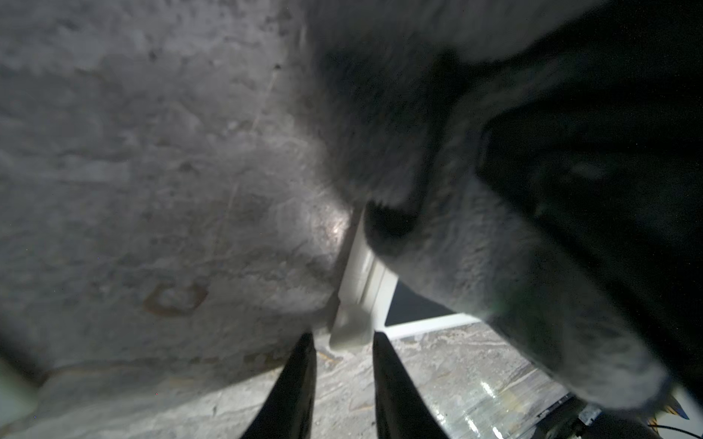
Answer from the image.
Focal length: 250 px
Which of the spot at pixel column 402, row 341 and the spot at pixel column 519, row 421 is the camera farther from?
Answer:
The spot at pixel column 519, row 421
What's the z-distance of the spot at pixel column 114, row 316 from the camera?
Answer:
About 6.3cm
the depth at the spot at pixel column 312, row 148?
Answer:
About 6.7cm
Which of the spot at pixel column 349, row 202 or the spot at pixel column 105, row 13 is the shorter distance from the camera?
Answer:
The spot at pixel column 105, row 13
